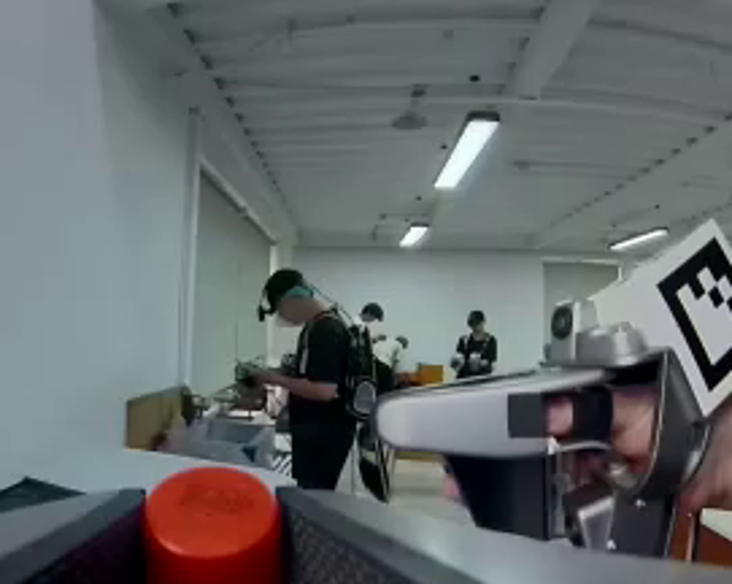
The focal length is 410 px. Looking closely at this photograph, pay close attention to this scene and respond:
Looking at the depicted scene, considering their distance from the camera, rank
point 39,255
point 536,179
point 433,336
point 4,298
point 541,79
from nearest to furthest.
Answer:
point 4,298 < point 39,255 < point 541,79 < point 536,179 < point 433,336

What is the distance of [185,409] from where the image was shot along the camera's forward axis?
2012mm

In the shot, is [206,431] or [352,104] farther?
[352,104]

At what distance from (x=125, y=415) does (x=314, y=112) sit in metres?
2.43

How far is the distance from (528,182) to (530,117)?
139.0 cm

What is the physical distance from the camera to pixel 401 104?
9.416ft

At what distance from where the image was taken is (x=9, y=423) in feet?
2.70

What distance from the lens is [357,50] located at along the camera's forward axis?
2241mm

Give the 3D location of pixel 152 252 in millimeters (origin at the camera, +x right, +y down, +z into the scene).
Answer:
(-1009, -199, 1773)

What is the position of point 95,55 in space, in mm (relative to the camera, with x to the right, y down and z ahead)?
(-969, -962, 1211)

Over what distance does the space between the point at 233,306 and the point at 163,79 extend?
244.0 centimetres

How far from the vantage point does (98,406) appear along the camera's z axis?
1302 mm

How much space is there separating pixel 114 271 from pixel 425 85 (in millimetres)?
2291

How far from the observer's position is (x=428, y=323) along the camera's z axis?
5.32 metres

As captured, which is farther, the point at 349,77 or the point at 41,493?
the point at 349,77

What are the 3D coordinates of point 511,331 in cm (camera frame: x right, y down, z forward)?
(184.5, 47.9, 542.5)

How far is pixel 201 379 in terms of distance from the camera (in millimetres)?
3098

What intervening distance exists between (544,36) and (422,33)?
637 millimetres

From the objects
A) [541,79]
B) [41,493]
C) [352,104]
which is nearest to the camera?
[41,493]

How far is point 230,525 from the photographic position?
3.31 inches

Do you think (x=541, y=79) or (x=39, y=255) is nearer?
(x=39, y=255)

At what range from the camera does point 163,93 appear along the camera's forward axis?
1841mm

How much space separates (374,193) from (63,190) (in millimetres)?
3882
